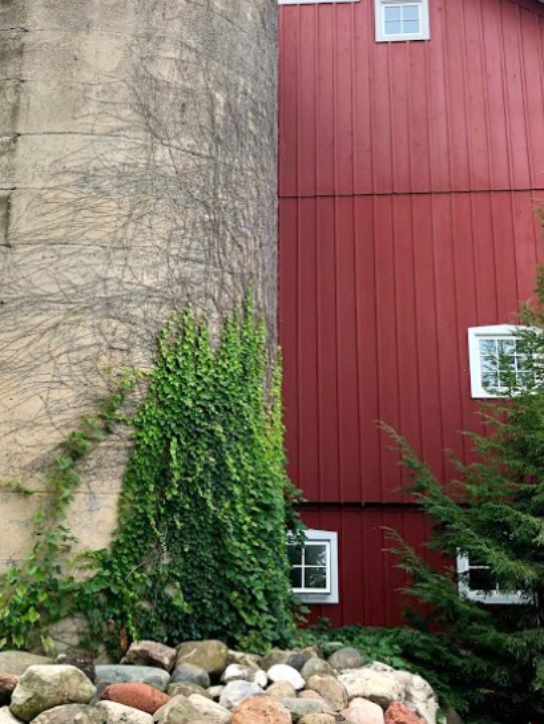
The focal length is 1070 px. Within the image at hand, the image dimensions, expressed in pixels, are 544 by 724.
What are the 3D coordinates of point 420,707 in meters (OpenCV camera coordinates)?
(1.09, 2.52, 8.01)

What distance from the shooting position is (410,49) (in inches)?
557

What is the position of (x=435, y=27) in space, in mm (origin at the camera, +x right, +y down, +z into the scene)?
(2214, -4527, 14184)

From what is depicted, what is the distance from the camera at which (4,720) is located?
21.0 ft

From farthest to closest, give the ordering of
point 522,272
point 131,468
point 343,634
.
point 522,272, point 343,634, point 131,468

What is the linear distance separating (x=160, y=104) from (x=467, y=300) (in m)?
5.46

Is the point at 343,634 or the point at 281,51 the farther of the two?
the point at 281,51

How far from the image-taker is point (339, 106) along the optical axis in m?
14.1

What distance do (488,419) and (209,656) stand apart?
4.07 metres

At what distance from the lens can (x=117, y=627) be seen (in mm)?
8075

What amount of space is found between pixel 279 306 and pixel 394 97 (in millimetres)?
3230

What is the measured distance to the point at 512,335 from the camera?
11831 millimetres

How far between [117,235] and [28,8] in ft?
7.55

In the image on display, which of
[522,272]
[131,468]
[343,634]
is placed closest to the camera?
[131,468]

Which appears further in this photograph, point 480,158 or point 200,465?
point 480,158

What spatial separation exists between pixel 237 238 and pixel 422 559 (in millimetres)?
4112

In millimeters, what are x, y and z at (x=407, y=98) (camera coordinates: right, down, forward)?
(1809, -3505, 14031)

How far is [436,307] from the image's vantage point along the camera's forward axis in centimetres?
1328

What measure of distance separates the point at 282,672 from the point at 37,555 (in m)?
2.03

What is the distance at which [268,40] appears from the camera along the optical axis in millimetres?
10543

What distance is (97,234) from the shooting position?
28.8 ft

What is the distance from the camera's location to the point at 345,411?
13094 mm

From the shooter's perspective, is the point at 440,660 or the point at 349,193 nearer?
the point at 440,660
